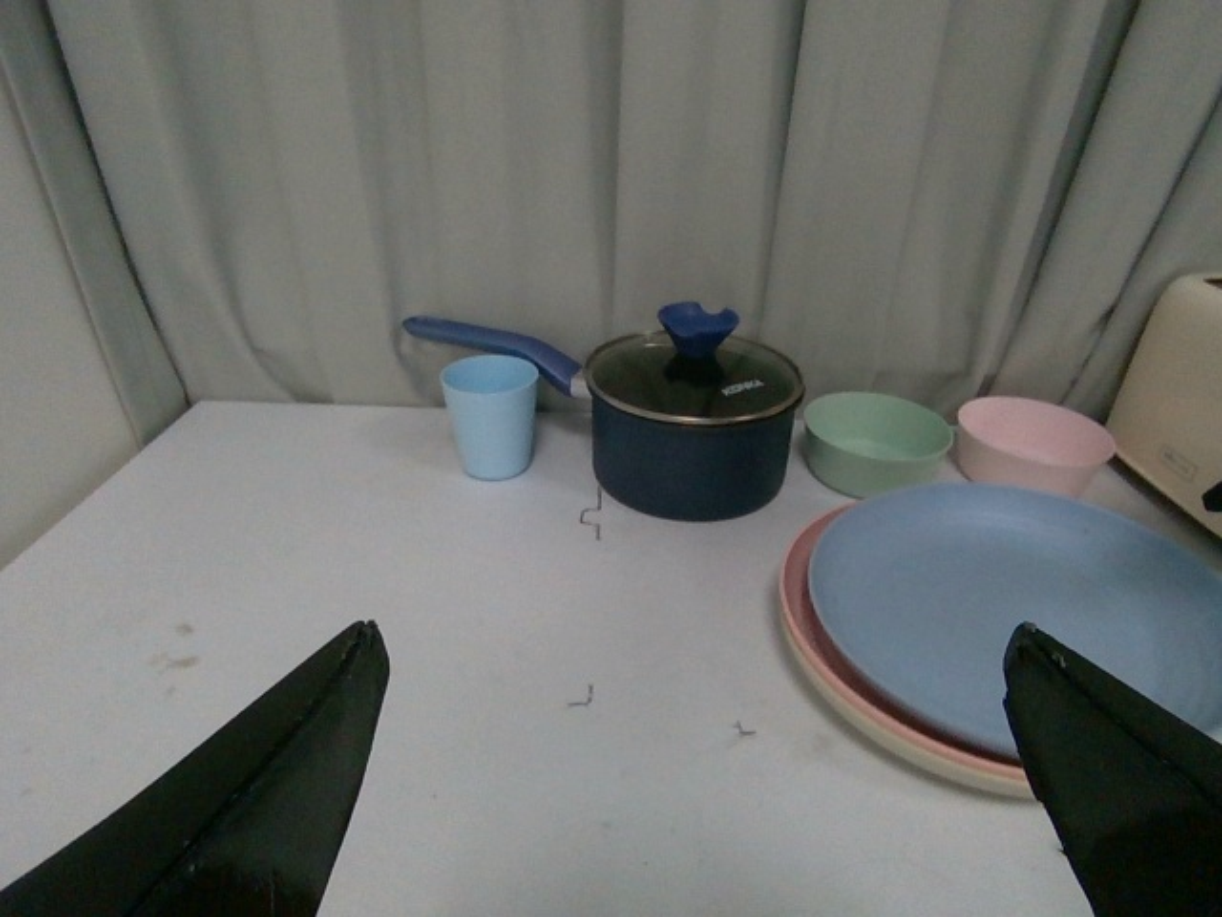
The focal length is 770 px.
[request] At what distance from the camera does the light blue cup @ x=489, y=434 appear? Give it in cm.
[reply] 59.7 cm.
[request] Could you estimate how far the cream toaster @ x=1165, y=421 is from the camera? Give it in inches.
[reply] 23.8 in.
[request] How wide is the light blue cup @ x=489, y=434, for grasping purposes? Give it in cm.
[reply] 6.4 cm.
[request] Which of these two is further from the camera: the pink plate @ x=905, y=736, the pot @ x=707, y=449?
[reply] The pot.
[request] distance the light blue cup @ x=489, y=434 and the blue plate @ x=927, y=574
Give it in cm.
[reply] 33.2 cm.
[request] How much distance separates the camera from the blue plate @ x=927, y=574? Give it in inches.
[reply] 19.7 in.
